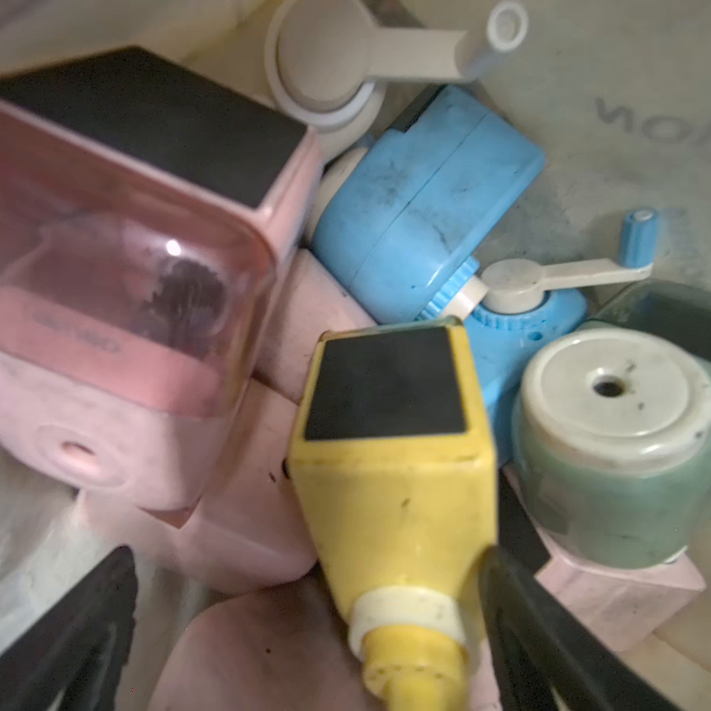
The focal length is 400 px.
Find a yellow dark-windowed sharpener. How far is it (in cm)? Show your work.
Position in the image: (393, 467)
Edges: (311, 532), (496, 508)
Size in the image = sqrt((496 - 311)^2 + (532 - 508)^2) = 187 px
True size ≈ 4.2 cm
Distance from the camera = focal length * true size / size in the image = 400 * 4.2 / 187 = 9.0 cm
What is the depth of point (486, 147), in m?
0.152
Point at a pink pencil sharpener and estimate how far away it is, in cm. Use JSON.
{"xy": [112, 188], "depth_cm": 6.4}
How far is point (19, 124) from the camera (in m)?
0.063
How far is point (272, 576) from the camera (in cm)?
13.8
